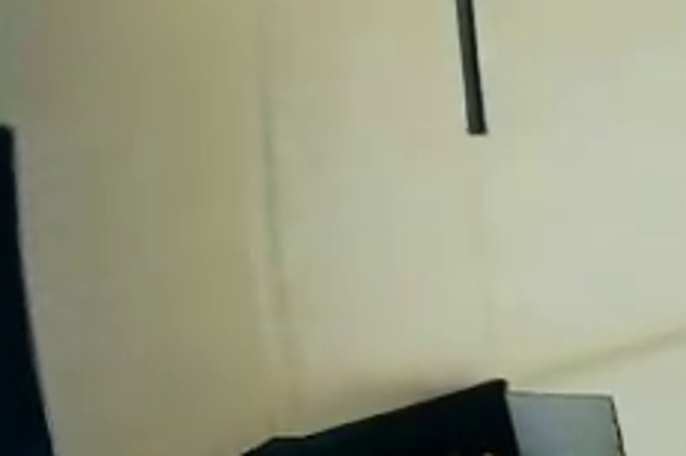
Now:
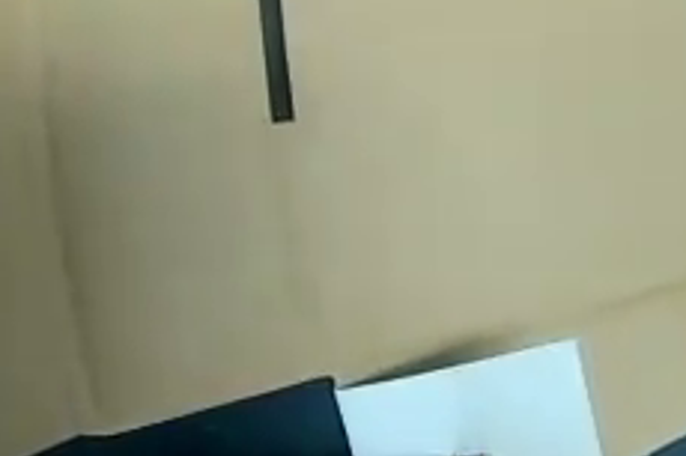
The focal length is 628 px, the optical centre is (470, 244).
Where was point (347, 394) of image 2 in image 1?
[515, 398]
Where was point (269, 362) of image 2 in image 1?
[454, 363]
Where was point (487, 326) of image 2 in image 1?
[621, 335]
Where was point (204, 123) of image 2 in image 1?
[410, 130]
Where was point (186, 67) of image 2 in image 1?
[395, 72]
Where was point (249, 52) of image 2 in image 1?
[451, 66]
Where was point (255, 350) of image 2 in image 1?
[441, 350]
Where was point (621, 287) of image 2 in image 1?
out of view
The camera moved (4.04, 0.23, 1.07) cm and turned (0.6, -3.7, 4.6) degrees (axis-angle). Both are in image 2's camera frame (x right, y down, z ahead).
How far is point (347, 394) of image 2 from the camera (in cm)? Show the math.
In image 1: (515, 398)
Lens distortion: small
With the camera's turn undone = (515, 398) rotated by (-0.6, 3.7, -4.6) degrees = (569, 400)
Disparity in x = 569 - 347 = 222 px
Pixels from centre = 569 - 470 = 99 px
Depth = (focal length × move right - pixels from centre × move ahead) / disparity = (628 × 4.04 - 99 × 1.07) / 222 = (2537.12 - 105.93) / 222 = 2431.19 / 222 = 11.0 cm
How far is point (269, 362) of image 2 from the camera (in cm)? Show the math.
In image 1: (454, 363)
Lens distortion: too large to triangulate
Estimated depth ≈ 10.2 cm
